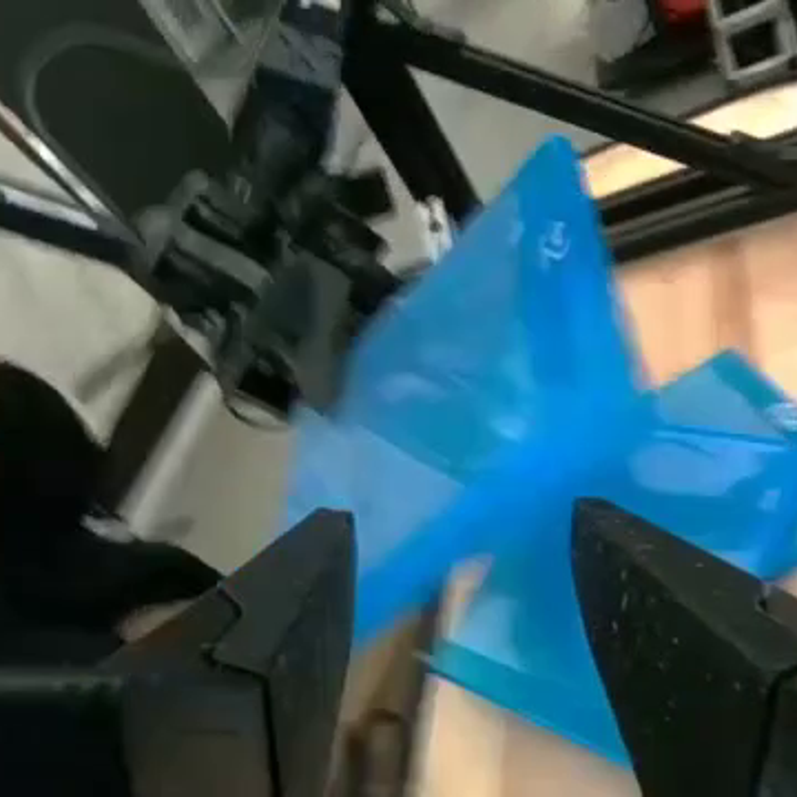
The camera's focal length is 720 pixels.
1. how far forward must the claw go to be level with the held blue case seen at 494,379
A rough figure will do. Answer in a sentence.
The remaining forward travel before the fingers are even with the held blue case seen at 494,379 is 5 in.
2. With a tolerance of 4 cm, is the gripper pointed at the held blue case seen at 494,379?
Yes
